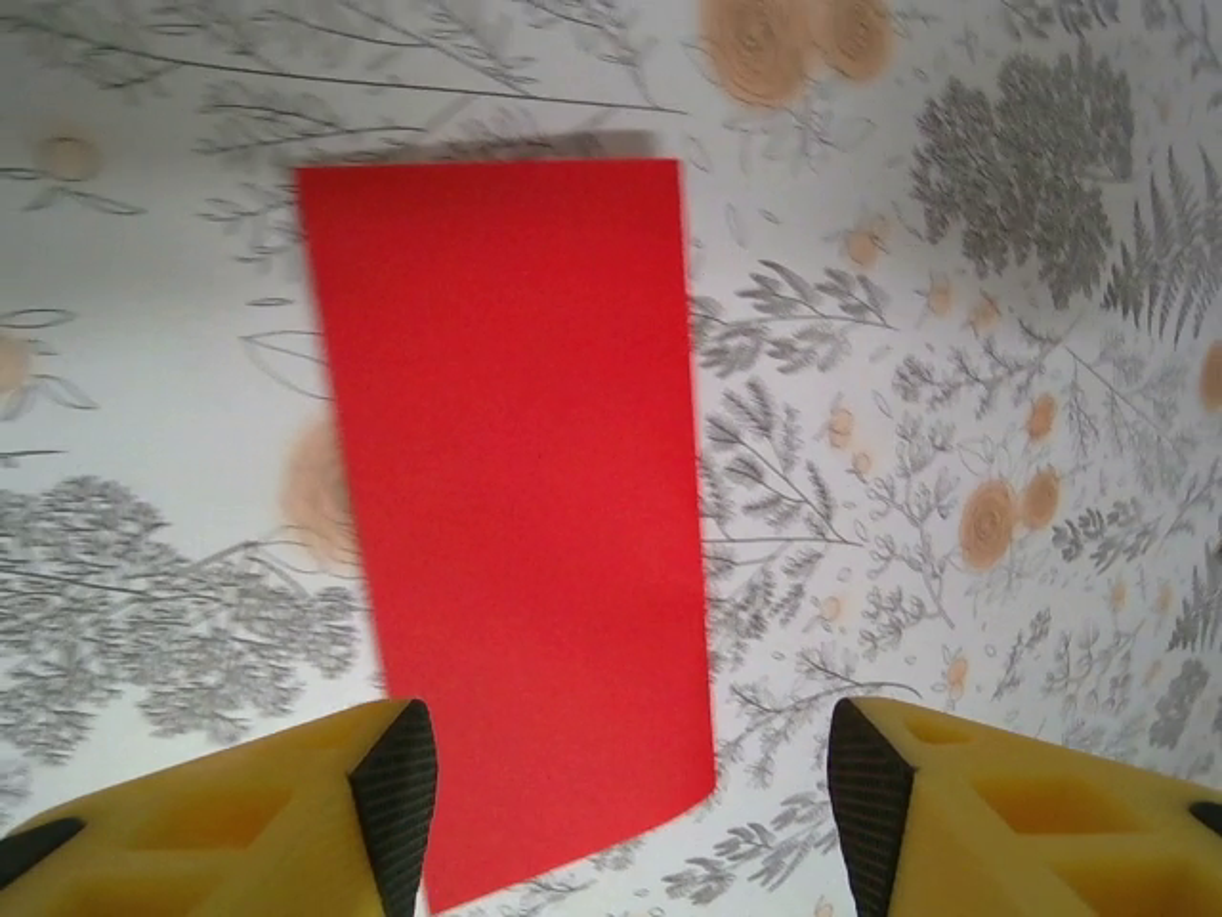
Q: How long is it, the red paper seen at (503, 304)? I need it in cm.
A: 20.2 cm
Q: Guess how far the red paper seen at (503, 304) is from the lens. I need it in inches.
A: 7.5 in
